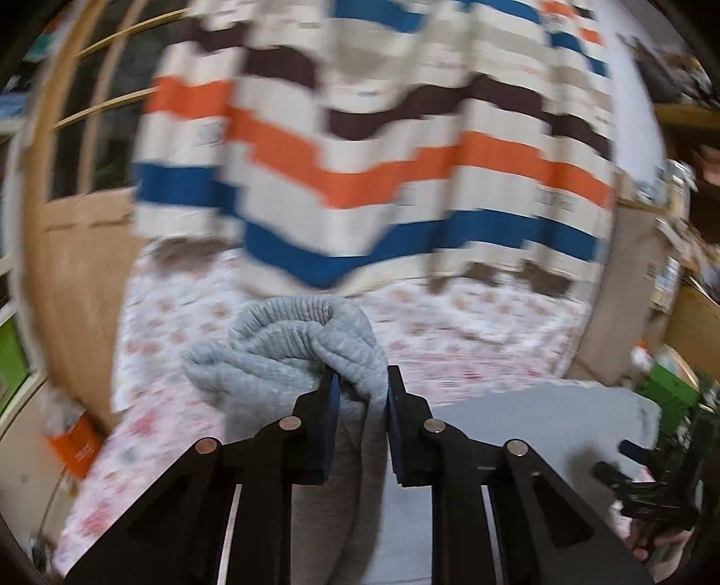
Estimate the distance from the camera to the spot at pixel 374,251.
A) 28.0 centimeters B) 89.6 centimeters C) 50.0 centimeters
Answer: C
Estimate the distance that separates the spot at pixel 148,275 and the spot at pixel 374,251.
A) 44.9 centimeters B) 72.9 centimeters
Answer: A
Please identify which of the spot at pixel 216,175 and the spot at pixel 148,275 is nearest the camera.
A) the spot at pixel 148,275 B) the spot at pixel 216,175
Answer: B
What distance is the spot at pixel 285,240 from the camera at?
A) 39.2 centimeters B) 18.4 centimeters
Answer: A
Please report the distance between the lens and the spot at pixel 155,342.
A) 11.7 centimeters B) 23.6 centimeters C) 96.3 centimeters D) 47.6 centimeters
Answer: D
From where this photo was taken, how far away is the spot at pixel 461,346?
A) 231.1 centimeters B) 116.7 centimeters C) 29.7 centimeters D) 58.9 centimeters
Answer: D
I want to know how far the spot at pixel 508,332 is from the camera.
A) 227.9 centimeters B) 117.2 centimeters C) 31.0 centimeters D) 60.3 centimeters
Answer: D
